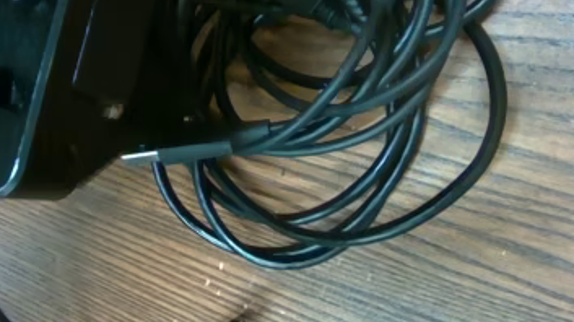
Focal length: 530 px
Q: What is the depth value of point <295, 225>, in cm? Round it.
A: 20 centimeters
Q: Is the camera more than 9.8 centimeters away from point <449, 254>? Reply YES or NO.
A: YES
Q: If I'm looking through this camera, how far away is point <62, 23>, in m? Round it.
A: 0.09 meters
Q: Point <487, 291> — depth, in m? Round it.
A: 0.18 meters
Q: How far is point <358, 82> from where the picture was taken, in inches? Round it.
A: 7 inches
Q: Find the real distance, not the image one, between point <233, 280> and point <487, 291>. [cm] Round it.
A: 10 centimeters
